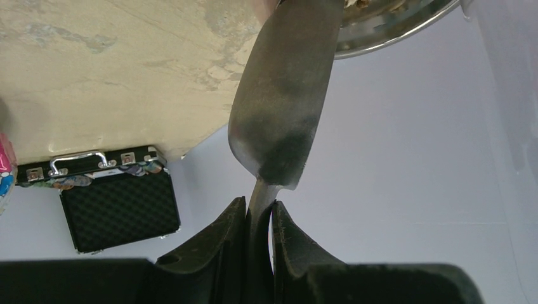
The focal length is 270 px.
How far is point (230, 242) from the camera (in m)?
0.08
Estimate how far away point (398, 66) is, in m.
0.31
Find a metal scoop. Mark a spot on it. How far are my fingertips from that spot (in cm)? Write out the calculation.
Where the fingertips would meet: at (258, 199), depth ≈ 14.8 cm
Metal scoop: at (277, 107), depth ≈ 11.1 cm
Forward = object depth - fingertip depth = 11.1 - 14.8 = -3.7 cm
Right of the fingertips ≈ 1.0 cm
Down from the fingertips ≈ -4.3 cm
Straight-line distance = √(forward² + right² + down²) = √((-3.7)² + 1.0² + (-4.3)²) = 5.8 cm
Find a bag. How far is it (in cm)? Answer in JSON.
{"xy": [113, 183], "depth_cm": 80.3}
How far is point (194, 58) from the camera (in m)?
0.29
